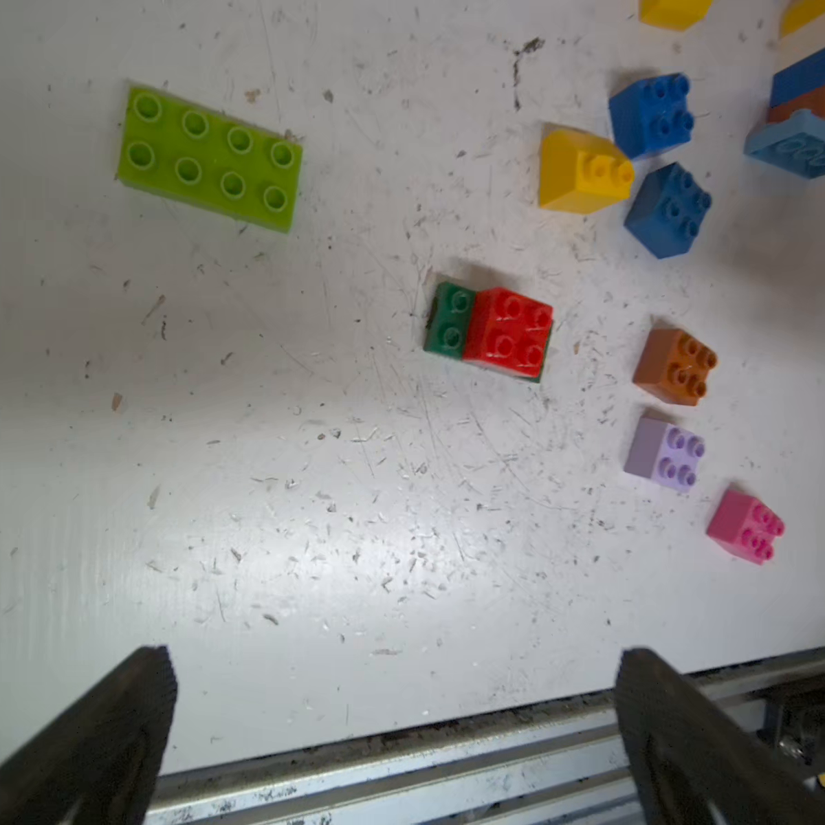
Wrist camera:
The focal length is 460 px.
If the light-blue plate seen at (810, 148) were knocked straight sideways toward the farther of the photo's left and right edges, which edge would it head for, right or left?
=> left
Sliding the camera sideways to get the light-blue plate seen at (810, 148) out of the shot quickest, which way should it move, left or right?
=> left
